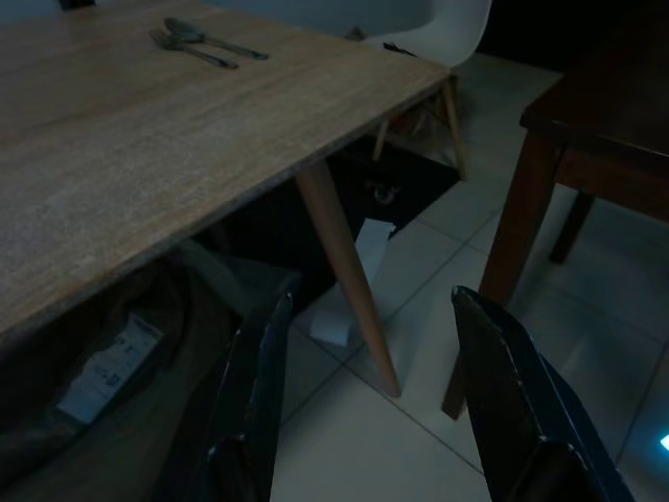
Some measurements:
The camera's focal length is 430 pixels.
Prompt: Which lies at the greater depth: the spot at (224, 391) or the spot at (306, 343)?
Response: The spot at (306, 343).

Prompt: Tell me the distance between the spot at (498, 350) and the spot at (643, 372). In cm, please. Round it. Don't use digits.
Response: One hundred ten centimetres.

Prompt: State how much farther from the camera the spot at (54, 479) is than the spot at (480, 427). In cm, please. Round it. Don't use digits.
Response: Forty-three centimetres.

